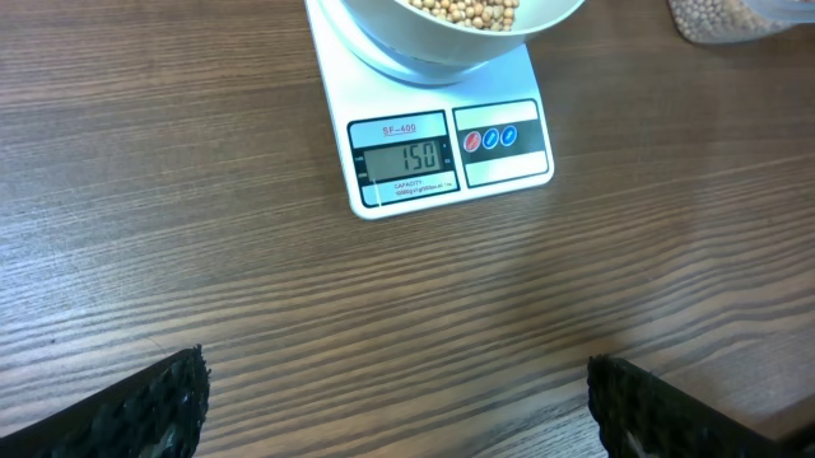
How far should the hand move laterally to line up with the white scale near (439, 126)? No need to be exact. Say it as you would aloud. two centimetres to the right
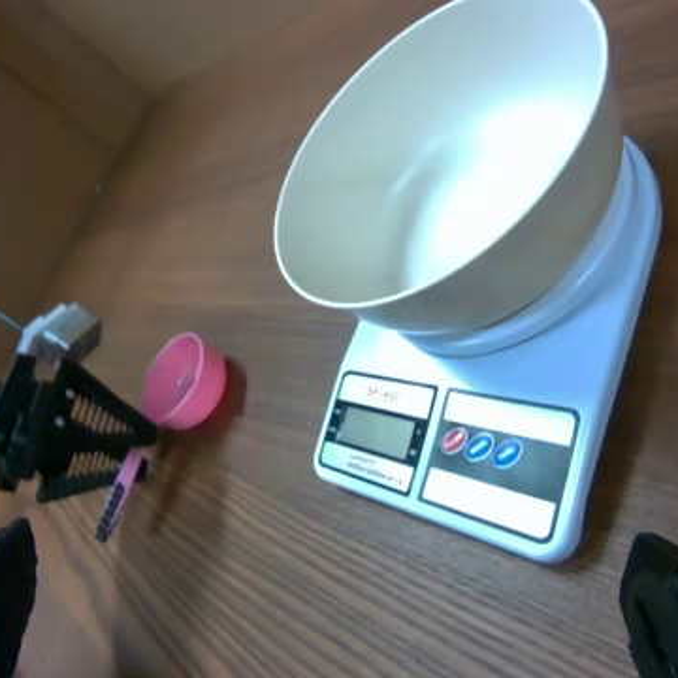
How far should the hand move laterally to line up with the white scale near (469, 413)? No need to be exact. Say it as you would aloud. six centimetres to the right
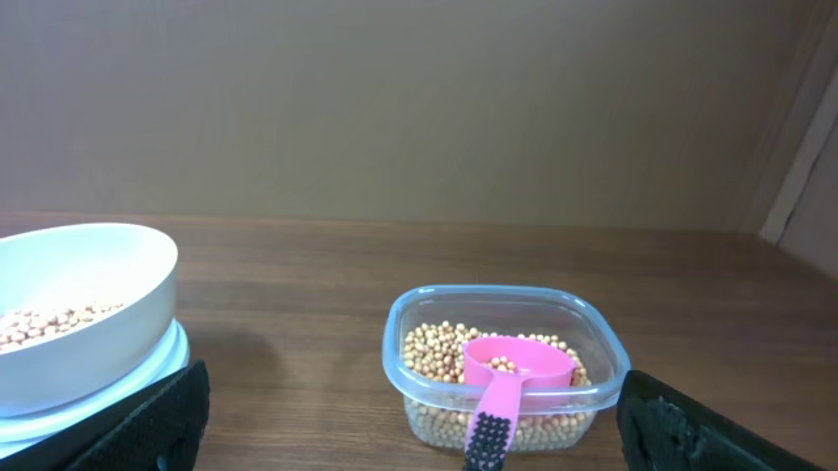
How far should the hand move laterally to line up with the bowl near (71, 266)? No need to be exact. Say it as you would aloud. twenty-nine centimetres to the left
